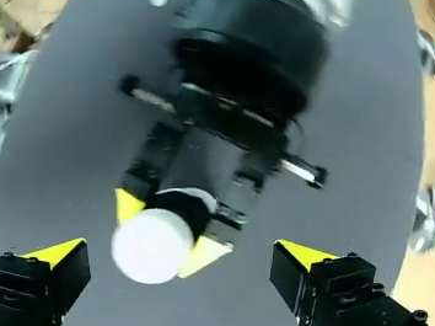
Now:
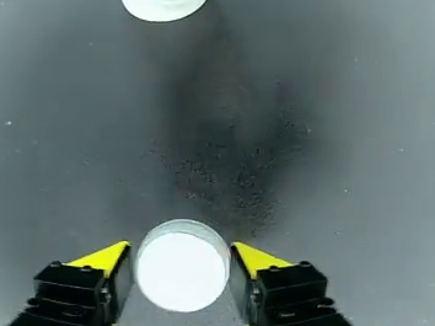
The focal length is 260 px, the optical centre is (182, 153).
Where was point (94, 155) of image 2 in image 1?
[177, 305]
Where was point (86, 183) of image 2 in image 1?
[176, 315]
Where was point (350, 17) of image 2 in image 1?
[304, 208]
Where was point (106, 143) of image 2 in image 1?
[182, 300]
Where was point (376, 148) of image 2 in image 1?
hidden
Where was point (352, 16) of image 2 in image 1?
[305, 206]
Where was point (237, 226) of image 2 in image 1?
[241, 323]
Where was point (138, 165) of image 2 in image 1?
[198, 307]
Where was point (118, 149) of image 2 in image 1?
[188, 302]
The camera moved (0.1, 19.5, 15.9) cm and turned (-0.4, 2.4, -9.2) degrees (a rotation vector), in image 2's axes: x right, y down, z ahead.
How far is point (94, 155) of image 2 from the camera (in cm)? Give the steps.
Same point in image 1: (177, 305)
Lens distortion: too large to triangulate
Depth by eye ≈ 14.7 cm
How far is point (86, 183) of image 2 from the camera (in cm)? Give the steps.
Same point in image 1: (176, 315)
Lens distortion: too large to triangulate
Depth by eye ≈ 14.4 cm
